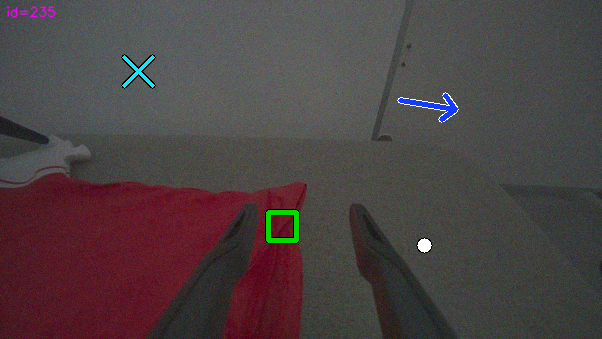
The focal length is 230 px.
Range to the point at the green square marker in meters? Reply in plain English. Around 0.22 meters.
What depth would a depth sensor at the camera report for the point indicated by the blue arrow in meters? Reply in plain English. 0.59 meters or so.
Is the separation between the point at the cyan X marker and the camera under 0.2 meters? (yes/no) no
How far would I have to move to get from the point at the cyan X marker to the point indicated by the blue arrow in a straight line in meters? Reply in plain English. Roughly 0.75 meters.
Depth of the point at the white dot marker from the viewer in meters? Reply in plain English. I'd estimate 0.23 meters.
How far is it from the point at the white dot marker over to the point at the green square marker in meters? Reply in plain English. I'd say 0.14 meters.
